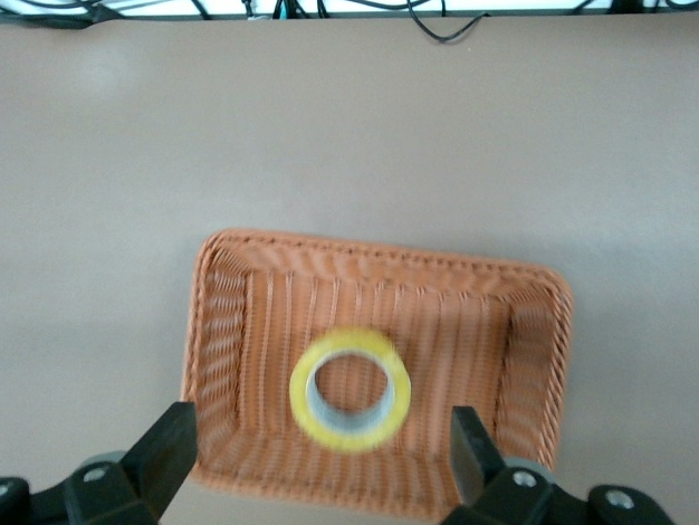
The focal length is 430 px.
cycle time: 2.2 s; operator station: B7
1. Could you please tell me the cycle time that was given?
The cycle time given is 2.2 s.
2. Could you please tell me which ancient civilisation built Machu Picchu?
Machu Picchu was built by the Inca civilisation.
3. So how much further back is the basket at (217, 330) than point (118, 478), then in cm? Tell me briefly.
Around 31.8 cm deeper.
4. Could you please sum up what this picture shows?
The picture shows a roll of yellow tape in a woven basket, seen from above with a black gripper at the bottom edge.
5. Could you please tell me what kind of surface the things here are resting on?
A plain, light grey surface.
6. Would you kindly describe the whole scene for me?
A woven, orange-brown basket sits on a plain light grey surface, with a roll of yellow tape lying inside it. Two black gripper fingers reach in from the bottom corners, and several dark cables run along the top edge.
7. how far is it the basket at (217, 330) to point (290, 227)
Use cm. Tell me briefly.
Looks like 12.8 cm.
